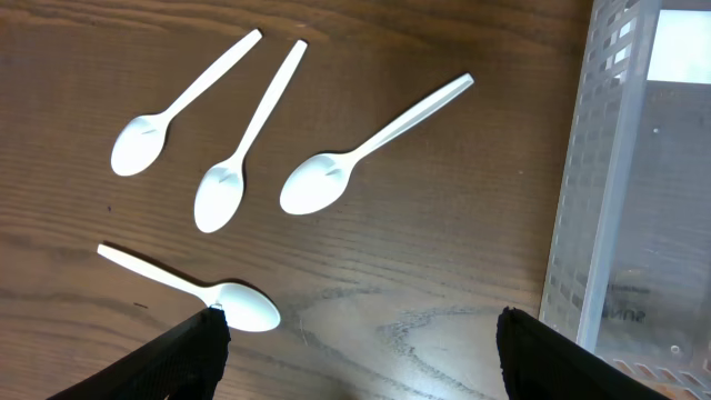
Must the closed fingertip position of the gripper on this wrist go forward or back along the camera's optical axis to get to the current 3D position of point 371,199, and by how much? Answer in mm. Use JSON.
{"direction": "forward", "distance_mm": 177}

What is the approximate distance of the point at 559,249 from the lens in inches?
9.64

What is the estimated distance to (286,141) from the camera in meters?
0.278

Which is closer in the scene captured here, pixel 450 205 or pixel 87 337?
pixel 450 205

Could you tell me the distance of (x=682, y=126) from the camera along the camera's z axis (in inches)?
9.32

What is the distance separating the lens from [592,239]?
7.54 inches

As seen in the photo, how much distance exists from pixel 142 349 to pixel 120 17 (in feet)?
1.056

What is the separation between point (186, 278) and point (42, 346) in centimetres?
16.1

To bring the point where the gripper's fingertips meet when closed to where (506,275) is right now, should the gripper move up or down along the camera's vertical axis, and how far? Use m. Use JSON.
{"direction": "down", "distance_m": 0.020}

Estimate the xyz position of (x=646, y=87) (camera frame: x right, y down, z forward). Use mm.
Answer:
(192, -76, 238)

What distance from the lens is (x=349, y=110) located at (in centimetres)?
27.0

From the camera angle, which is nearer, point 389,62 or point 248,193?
point 389,62

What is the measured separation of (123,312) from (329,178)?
0.218 m

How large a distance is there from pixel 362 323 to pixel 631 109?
21.8cm

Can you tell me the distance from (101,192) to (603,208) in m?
0.363

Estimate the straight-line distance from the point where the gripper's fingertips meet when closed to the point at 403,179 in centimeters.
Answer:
18.3

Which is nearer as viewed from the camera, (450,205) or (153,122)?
(450,205)

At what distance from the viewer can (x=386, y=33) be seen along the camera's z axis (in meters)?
0.262

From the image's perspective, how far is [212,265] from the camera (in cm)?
29.5

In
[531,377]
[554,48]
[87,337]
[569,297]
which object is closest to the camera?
[531,377]

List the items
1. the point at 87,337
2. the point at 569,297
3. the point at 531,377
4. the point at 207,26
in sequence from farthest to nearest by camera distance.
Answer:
1. the point at 87,337
2. the point at 207,26
3. the point at 569,297
4. the point at 531,377

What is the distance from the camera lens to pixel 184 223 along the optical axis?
0.969ft

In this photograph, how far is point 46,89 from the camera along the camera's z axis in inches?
12.01

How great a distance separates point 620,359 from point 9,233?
511 millimetres

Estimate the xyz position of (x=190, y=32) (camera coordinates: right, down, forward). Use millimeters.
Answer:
(-133, -133, 283)

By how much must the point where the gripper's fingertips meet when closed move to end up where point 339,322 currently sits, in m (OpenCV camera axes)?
(-0.014, 0.062, 0.188)

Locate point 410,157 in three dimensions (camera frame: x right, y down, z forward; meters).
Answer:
(0.038, -0.032, 0.266)
